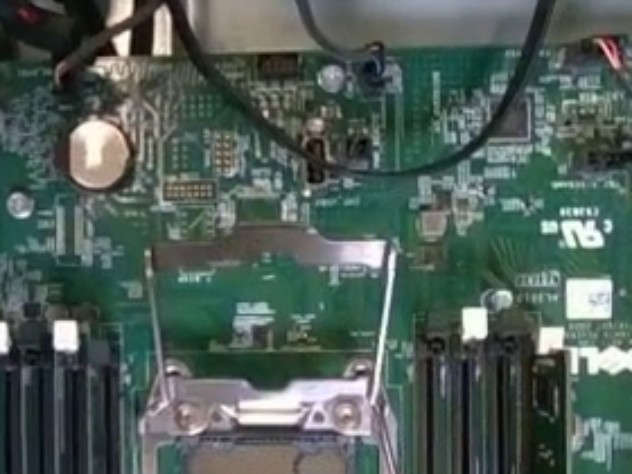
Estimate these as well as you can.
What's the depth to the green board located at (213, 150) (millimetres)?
270 mm.
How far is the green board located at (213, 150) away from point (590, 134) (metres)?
0.11 m.
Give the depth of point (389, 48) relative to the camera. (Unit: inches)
11 in.
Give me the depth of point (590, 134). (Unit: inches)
11 in.
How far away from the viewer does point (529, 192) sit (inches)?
11 in.
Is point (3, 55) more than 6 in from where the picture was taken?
Yes.
